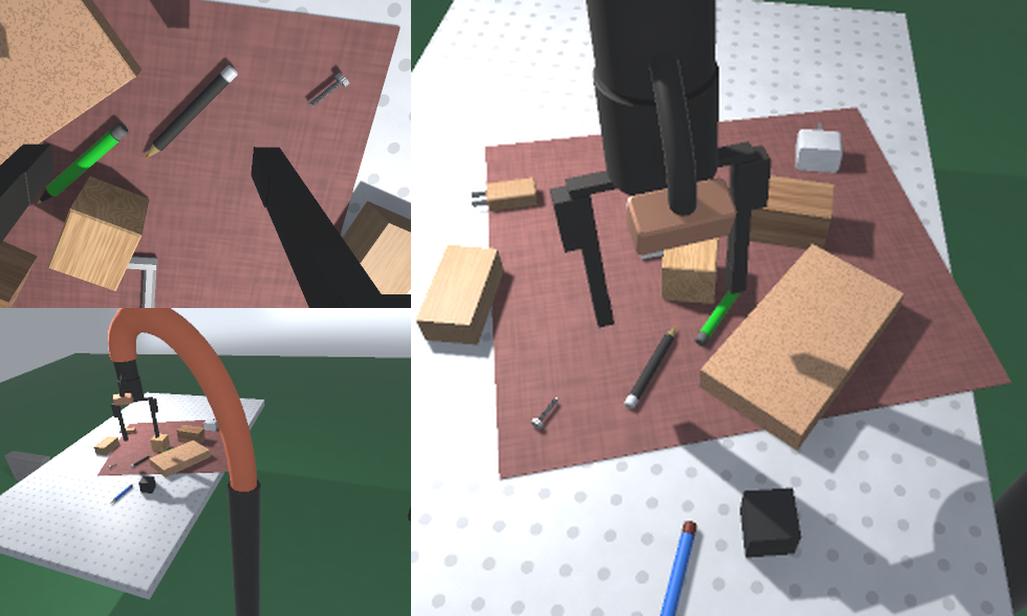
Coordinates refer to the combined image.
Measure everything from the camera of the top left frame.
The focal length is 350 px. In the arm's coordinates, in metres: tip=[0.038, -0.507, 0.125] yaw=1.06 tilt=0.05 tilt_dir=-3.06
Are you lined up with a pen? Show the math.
Pen: at (193, 109)
Spot straight below the gripper: (165, 110)
Error right in the image ≈ 0.020 m
Error up in the image ≈ 0.004 m
Image right, in the arm's axes = (cos(yaw), sin(yaw)) = (cos(1.06), sin(1.06)) = (0.489, 0.872)
Image up, in the arm's axes = (-sin(yaw), cos(yaw)) = (-0.872, 0.489)
Move = error right × image right + error up × image up = 0.020 × (0.489, 0.872) + 0.004 × (-0.872, 0.489) = (0.006, 0.019) m
Goal = tip + move = (0.038, -0.507) + (0.006, 0.019) = (0.044, -0.488) m
Length of the move = √(0.006² + 0.019²) = 0.01992 m
Lined up (within 0.02 m)? 0.01992 < 0.02, so yes
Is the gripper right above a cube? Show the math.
Cube: at (100, 234)
Spot straight below the gripper: (165, 110)
Error right in the image ≈ -0.036 m
Error up in the image ≈ -0.066 m
Image right, in the arm's axes = (cos(yaw), sin(yaw)) = (cos(1.06), sin(1.06)) = (0.489, 0.872)
Image up, in the arm's axes = (-sin(yaw), cos(yaw)) = (-0.872, 0.489)
Move = error right × image right + error up × image up = -0.036 × (0.489, 0.872) + (-0.066) × (-0.872, 0.489) = (0.040, -0.064) m
Goal = tip + move = (0.038, -0.507) + (0.040, -0.064) = (0.078, -0.571) m
Length of the move = √(0.040² + (-0.064)²) = 0.075 m
Lined up (within 0.02 m)? 0.075 ≥ 0.02, so no
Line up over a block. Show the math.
Block: at (390, 248)
Spot straight below the gripper: (165, 110)
Error right in the image ≈ 0.155 m
Error up in the image ≈ -0.085 m
Image right, in the arm's axes = (cos(yaw), sin(yaw)) = (cos(1.06), sin(1.06)) = (0.489, 0.872)
Image up, in the arm's axes = (-sin(yaw), cos(yaw)) = (-0.872, 0.489)
Move = error right × image right + error up × image up = 0.155 × (0.489, 0.872) + (-0.085) × (-0.872, 0.489) = (0.150, 0.094) m
Goal = tip + move = (0.038, -0.507) + (0.150, 0.094) = (0.188, -0.413) m
Length of the move = √(0.150² + 0.094²) = 0.177 m
Lined up before the move (within 0.02 m)? 0.177 ≥ 0.02, so no
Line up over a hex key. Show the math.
Hex key: at (148, 278)
Spot straight below the gripper: (165, 110)
Error right in the image ≈ -0.011 m
Error up in the image ≈ -0.131 m
Image right, in the arm's axes = (cos(yaw), sin(yaw)) = (cos(1.06), sin(1.06)) = (0.489, 0.872)
Image up, in the arm's axes = (-sin(yaw), cos(yaw)) = (-0.872, 0.489)
Move = error right × image right + error up × image up = -0.011 × (0.489, 0.872) + (-0.131) × (-0.872, 0.489) = (0.109, -0.074) m
Goal = tip + move = (0.038, -0.507) + (0.109, -0.074) = (0.147, -0.581) m
Length of the move = √(0.109² + (-0.074)²) = 0.132 m
Lined up before the move (within 0.02 m)? 0.132 ≥ 0.02, so no
